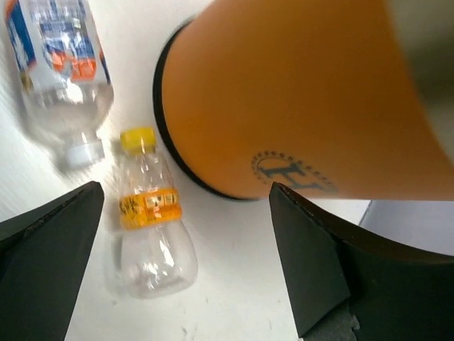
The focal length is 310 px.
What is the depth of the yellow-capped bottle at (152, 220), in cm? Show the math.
Physical size: about 16.8 cm
Opposite edges: (139, 127), (163, 294)
Size in the image = sqrt((163 - 139)^2 + (294 - 127)^2) = 169 px
Depth = focal length * physical size / size in the image = 310 * 16.8 / 169 = 30.8 cm
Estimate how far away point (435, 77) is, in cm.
12.0
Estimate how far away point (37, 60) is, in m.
0.22
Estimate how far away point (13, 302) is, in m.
0.08
